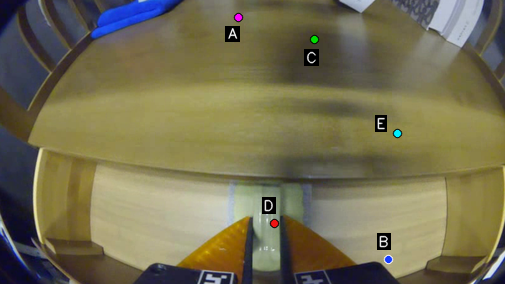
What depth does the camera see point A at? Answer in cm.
Approx. 14.7 centimetres.

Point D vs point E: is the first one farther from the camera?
Yes.

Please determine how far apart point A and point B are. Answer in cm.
Approx. 32.7 centimetres.

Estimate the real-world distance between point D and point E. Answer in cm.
Approx. 10.6 centimetres.

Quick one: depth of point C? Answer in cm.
Approx. 12.2 centimetres.

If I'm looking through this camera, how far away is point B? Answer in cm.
Approx. 14.2 centimetres.

